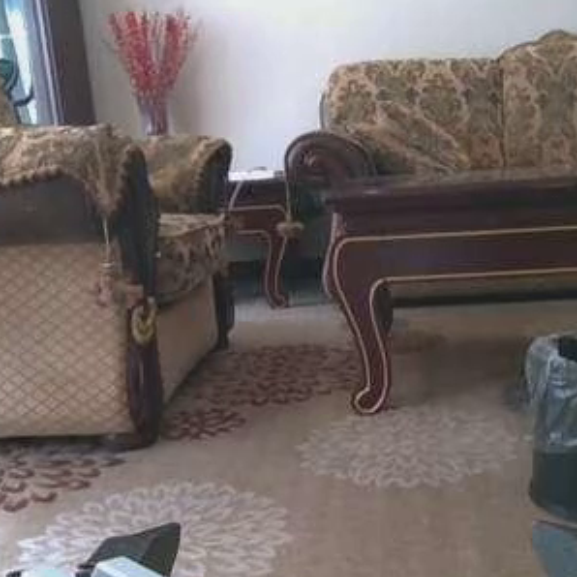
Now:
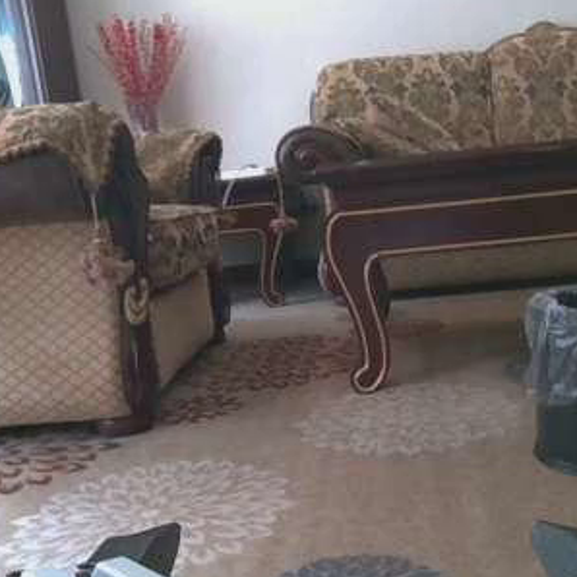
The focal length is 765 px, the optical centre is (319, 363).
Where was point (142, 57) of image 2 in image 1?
[153, 49]
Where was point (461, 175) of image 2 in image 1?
[469, 206]
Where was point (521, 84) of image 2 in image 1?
[532, 93]
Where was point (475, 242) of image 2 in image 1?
[480, 273]
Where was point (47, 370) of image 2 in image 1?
[53, 385]
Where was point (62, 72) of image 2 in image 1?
[74, 62]
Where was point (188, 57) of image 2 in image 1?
[200, 50]
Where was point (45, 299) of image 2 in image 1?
[54, 315]
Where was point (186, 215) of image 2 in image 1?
[195, 230]
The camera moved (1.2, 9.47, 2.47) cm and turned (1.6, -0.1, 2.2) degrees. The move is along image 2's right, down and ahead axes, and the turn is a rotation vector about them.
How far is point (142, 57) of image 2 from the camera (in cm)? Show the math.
Same point in image 1: (153, 49)
Lens distortion: small
Corrected for the turn = (153, 49) rotated by (-1.6, 0.1, -2.2) degrees = (145, 80)
Shift in y = 80 − 57 = 23 px
Pixels from centre = 80 − 363 = -283 px
Depth = (focal length × move down − pixels from centre × move ahead) / shift = (765 × 9.47 − (-283) × 2.47) / 23 = (7244.55 − (-699.01)) / 23 = 7943.56 / 23 = 345.4 cm
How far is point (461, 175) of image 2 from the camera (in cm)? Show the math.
Same point in image 1: (469, 206)
Lens distortion: small
Corrected for the turn = (469, 206) rotated by (-1.6, 0.1, -2.2) degrees = (464, 222)
Shift in y = 222 − 175 = 47 px
Pixels from centre = 222 − 363 = -141 px
Depth = (focal length × move down − pixels from centre × move ahead) / shift = (765 × 9.47 − (-141) × 2.47) / 47 = (7244.55 − (-348.27)) / 47 = 7592.82 / 47 = 161.5 cm
